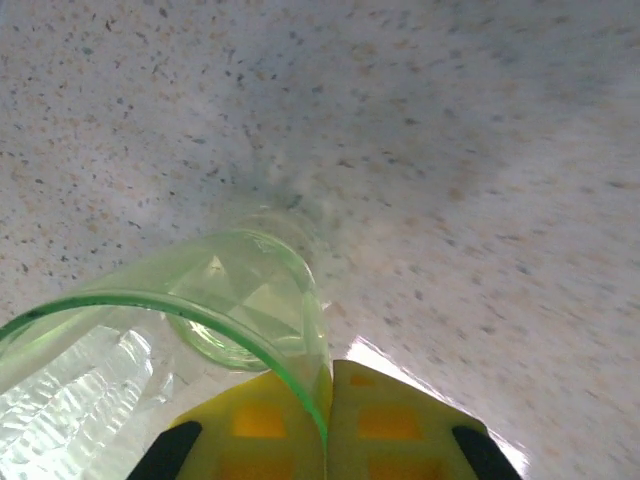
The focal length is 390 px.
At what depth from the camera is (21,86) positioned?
153 mm

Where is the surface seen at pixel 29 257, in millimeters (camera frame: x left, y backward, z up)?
(132, -175, -8)

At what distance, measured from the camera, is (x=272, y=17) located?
0.421 ft

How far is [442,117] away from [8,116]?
0.559 ft

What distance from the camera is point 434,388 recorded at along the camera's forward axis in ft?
0.51

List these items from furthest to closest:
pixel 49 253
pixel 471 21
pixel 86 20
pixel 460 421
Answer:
pixel 49 253
pixel 86 20
pixel 471 21
pixel 460 421

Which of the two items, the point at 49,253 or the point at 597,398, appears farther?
the point at 49,253

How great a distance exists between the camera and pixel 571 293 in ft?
0.44

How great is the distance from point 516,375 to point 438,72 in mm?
114

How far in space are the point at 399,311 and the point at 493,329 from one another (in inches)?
1.37

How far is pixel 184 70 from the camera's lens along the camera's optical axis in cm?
13.9

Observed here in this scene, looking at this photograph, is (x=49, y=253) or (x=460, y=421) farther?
(x=49, y=253)

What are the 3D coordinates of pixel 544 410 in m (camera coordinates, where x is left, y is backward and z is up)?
(-0.087, -0.148, -0.066)

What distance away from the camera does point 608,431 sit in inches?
5.74

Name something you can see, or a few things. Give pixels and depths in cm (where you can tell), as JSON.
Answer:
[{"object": "speckled worktop", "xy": [480, 150], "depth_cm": 12.8}, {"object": "cup", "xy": [235, 300]}]

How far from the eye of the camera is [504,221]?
0.434 ft

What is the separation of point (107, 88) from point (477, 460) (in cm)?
16.4

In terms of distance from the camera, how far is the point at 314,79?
13.1cm
